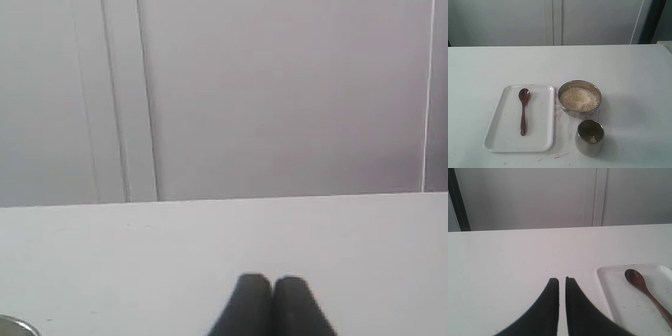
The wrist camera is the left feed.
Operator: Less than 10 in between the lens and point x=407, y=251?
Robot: No.
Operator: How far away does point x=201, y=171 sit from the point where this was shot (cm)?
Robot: 116.4
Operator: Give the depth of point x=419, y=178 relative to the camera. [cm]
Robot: 114.8
